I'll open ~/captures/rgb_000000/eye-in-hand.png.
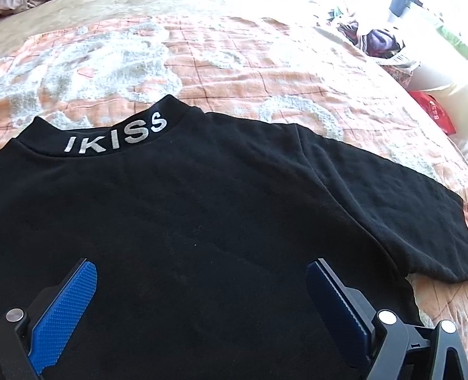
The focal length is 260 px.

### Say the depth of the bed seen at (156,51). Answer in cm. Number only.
32.6

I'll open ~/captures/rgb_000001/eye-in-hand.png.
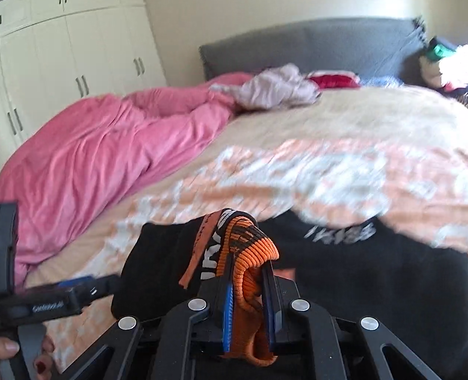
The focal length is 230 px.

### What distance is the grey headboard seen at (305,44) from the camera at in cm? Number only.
158.8

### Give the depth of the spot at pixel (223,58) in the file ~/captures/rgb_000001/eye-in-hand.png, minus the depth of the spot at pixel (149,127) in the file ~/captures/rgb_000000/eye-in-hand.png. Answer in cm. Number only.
177.7

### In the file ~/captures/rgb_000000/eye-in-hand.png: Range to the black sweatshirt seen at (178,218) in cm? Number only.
17.5

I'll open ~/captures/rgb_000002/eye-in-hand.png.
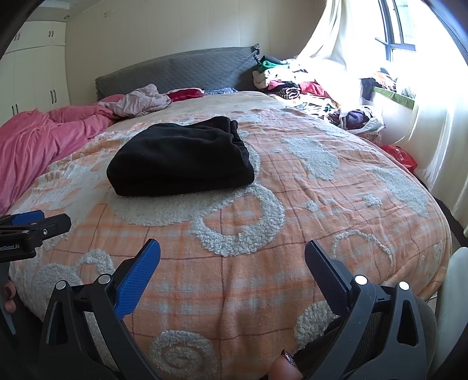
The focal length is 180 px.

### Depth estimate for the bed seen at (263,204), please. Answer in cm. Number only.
19.7

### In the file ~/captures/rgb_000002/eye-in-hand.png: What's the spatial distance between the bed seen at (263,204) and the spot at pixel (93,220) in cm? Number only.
22.1

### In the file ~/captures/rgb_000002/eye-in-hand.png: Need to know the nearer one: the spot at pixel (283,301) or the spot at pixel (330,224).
spot at pixel (283,301)

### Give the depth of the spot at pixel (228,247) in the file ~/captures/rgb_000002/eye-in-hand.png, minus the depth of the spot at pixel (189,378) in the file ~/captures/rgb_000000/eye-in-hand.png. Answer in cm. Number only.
4.6

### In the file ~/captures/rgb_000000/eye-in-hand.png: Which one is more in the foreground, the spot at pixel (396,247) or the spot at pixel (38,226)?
spot at pixel (38,226)

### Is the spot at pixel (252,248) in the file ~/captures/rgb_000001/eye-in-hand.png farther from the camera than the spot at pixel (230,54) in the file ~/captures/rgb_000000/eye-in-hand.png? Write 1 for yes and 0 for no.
0

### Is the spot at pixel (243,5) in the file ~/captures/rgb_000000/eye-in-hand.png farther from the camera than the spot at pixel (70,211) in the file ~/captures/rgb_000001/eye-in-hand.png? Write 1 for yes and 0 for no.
1

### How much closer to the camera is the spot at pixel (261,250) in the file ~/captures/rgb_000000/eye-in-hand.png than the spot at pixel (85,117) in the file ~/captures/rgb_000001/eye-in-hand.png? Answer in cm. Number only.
44.2

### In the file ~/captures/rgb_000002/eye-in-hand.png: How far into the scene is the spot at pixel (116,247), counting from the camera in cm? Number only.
15.7

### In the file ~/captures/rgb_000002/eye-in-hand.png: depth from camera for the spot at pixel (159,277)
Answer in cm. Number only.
13.8

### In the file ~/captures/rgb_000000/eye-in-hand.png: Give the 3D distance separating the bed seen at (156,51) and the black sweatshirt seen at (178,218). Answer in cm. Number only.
27.9

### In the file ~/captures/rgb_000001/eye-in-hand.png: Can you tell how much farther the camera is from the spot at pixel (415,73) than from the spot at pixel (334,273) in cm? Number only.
97.3

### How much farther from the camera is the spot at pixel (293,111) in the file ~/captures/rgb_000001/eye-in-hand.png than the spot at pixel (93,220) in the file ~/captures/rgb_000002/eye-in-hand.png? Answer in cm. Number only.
81.3

